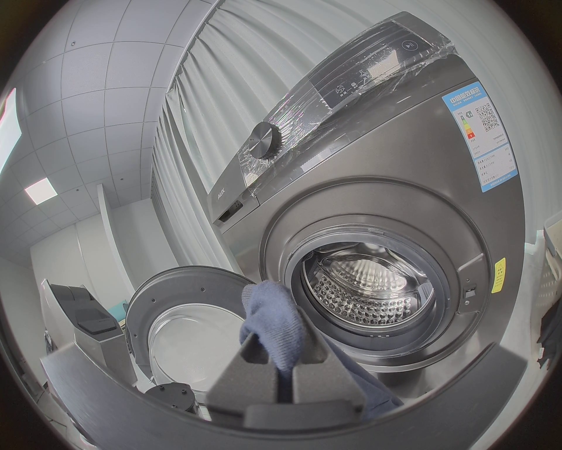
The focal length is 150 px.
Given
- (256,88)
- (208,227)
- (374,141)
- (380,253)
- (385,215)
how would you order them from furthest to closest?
1. (208,227)
2. (256,88)
3. (380,253)
4. (385,215)
5. (374,141)

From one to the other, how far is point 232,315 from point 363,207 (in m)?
0.351

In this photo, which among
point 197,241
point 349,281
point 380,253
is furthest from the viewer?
point 197,241

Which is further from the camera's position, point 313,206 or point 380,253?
point 380,253

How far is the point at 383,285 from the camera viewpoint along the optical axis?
464 mm

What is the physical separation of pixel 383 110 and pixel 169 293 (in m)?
0.492

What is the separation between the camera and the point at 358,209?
0.638 feet

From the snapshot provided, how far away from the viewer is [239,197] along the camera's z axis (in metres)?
0.305

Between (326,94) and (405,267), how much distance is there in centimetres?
52.8

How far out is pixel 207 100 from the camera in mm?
1021

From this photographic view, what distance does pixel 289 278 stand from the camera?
0.318 m

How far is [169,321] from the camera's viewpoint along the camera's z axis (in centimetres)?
26.5

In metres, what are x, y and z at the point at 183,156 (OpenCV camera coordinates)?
(-0.996, -0.686, 1.310)

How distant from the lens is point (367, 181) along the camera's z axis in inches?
6.72

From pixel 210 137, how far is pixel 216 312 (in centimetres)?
133.2

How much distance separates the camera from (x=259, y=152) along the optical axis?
0.736 ft

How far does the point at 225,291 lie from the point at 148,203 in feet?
15.862

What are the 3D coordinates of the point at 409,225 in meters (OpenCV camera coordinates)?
(0.162, 0.001, 0.159)

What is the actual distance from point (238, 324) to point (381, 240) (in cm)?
34.3

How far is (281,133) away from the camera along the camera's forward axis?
0.206 meters

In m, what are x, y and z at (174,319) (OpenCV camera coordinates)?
(-0.248, 0.221, 0.271)

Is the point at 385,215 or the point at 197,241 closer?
the point at 385,215

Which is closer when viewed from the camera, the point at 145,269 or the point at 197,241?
the point at 197,241
